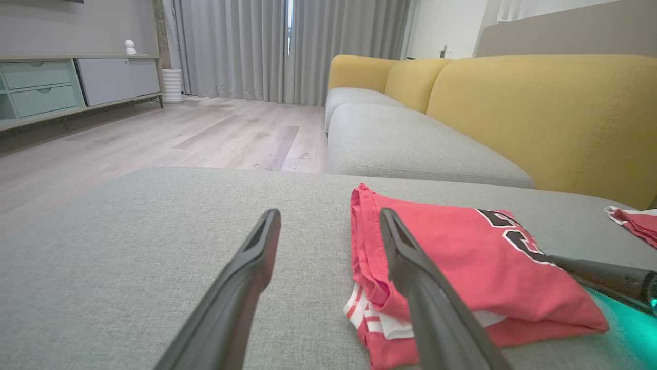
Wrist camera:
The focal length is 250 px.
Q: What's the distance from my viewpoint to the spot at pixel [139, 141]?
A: ~1.63 metres
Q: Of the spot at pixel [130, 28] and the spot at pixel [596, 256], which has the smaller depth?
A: The spot at pixel [596, 256]
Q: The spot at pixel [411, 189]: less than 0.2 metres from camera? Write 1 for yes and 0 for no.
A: 0
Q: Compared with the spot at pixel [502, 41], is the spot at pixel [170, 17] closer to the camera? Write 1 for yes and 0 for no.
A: 0
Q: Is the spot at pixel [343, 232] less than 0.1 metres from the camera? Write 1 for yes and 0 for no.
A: 0
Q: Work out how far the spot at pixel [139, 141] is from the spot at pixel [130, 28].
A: ~1.67 metres
